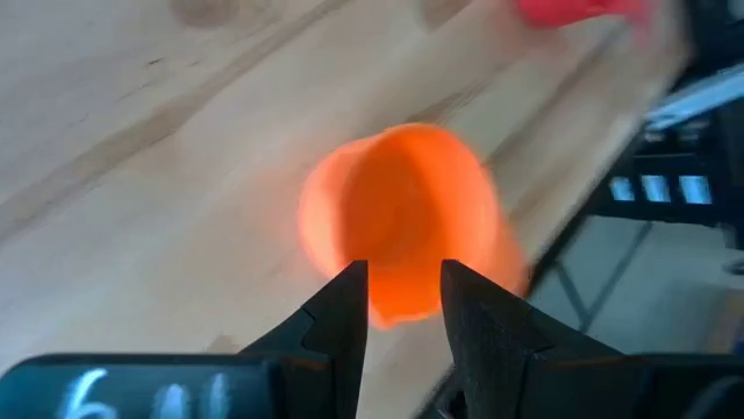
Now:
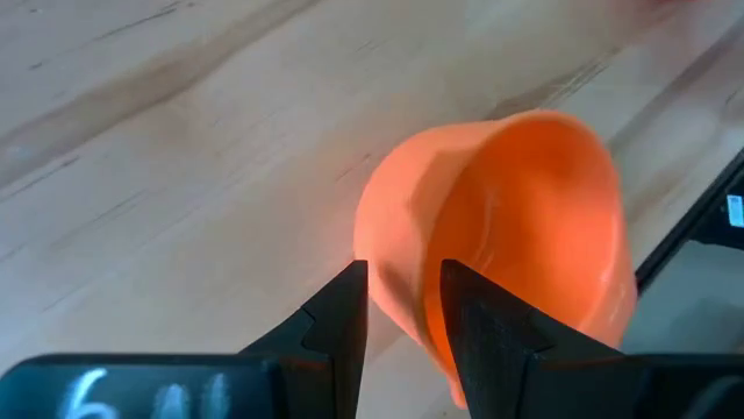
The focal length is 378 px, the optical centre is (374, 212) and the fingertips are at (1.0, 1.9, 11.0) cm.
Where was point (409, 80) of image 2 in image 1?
[337, 105]
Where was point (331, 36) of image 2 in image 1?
[279, 78]
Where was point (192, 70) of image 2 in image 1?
[181, 114]
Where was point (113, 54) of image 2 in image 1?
[124, 110]
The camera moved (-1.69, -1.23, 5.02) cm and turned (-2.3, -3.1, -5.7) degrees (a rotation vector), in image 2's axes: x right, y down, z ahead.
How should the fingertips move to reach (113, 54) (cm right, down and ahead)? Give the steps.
Match in image 1: (124, 110)
Lens distortion: small
Without the rotation = (124, 110) rotated by (2.3, 3.1, 5.7) degrees = (161, 74)
Parallax in x = 161 - 113 = 48 px
Pixels from centre = 161 - 374 = -213 px
Depth = (focal length × move right - pixels from centre × move ahead) / parallax = (378 × (-1.69) - (-213) × 5.02) / 48 = (-638.82 - (-1069.26)) / 48 = 430.44 / 48 = 9.0 cm
Right of the camera = (x - centre x) × depth / focal length = (113 - 374) × 9.0 / 378 = -6.2 cm
Down from the camera = (y - centre y) × depth / focal length = (54 - 212) × 9.0 / 378 = -3.8 cm
From the fingertips = (right, down, depth) - fingertips = (-6.2, -3.8, 9.0) - (1.0, 1.9, 11.0) = (-7.2, -5.7, -2.0) cm
Between the fingers? no
